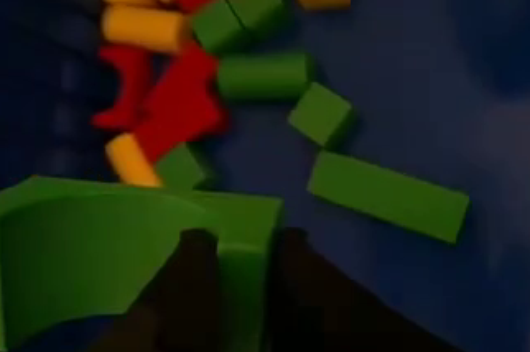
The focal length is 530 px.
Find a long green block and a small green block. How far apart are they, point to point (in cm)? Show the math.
Long green block: pixel (260, 78), depth ≈ 34.9 cm
Small green block: pixel (255, 0), depth ≈ 35.4 cm
Gap across the image ≈ 5.2 cm
Depth gap = 35.4 − 34.9 = 0.5 cm
Distance = √(gap across the image² + depth gap²) = √(5.2² + 0.5²) = 5.2 cm
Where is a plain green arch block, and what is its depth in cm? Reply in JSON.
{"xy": [66, 239], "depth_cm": 11.6}
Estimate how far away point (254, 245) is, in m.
0.091
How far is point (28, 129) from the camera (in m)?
0.346
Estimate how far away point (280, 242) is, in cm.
9.7
